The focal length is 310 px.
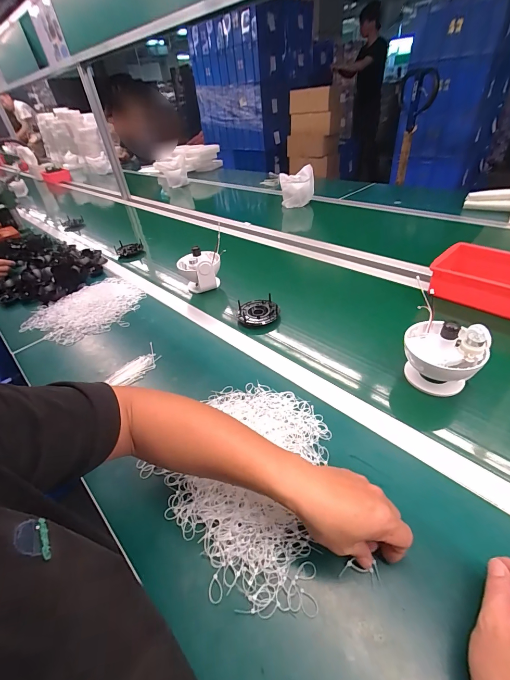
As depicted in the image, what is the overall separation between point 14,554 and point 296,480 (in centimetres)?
22.5

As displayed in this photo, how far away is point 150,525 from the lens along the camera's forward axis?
41.1 cm

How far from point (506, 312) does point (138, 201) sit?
1.635 m

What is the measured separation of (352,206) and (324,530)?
1.396 m

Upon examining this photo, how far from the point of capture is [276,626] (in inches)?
12.00

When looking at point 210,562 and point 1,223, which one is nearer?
point 210,562

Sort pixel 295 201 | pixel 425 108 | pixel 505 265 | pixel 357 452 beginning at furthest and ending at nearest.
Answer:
pixel 425 108 → pixel 295 201 → pixel 505 265 → pixel 357 452

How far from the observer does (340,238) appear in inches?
58.33

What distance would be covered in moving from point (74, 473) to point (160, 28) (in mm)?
1180

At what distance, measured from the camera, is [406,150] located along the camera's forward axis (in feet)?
6.544

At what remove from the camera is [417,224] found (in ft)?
4.650

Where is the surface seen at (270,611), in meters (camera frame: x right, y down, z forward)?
(0.016, 0.279, 0.313)

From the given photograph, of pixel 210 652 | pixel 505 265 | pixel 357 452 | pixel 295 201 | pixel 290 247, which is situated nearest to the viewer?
pixel 210 652

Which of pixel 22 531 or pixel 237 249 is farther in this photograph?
pixel 237 249

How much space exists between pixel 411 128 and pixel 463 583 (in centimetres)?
244.2

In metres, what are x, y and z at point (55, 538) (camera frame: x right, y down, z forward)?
(-0.152, 0.151, 0.233)

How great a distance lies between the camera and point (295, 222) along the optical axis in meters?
1.412

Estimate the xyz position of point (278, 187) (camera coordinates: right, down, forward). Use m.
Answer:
(0.129, -0.848, 1.700)

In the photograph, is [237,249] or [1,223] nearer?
[237,249]

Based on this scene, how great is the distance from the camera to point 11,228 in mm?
1328

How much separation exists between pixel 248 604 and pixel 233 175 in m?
2.469

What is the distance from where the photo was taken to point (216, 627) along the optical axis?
0.311m

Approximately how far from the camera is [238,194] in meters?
2.096
